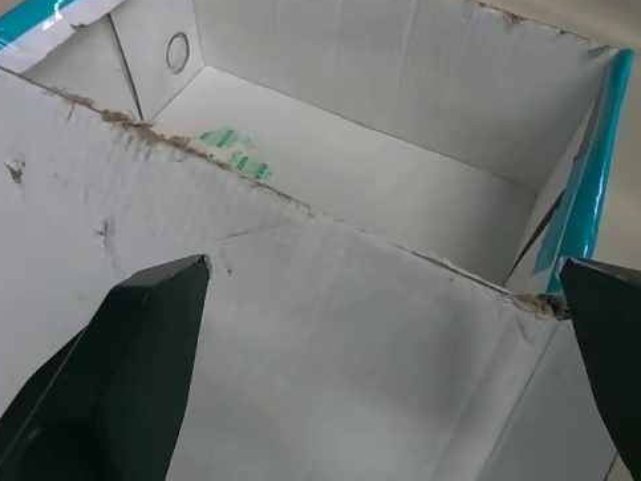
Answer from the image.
I'm trying to figure out if the lid at <317, 366> or the spot at <377, 133> is closer to the camera. Which? Return JSON.
Answer:
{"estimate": "lid at <317, 366>"}
How far off is the spot at <69, 21> from the lid at <317, 366>, in millimetres? A rough figure will do. Return JSON.
Answer:
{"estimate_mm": 170}
What's the distance from my viewpoint to the spot at <538, 323>, in millimetres? A rough figure will do. Return JSON.
Answer:
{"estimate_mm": 124}
depth from camera for the spot at <340, 120>
In millimetres, please. A rough figure will do. Return JSON.
Answer:
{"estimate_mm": 290}
